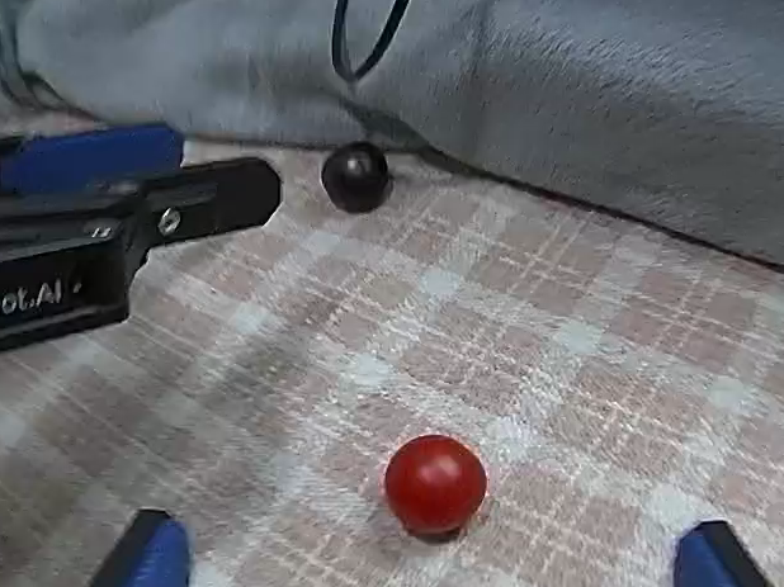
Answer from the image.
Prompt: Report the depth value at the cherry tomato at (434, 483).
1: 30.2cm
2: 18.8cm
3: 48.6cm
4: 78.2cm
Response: 2: 18.8cm

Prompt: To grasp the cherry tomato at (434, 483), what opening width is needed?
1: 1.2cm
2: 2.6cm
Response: 2: 2.6cm

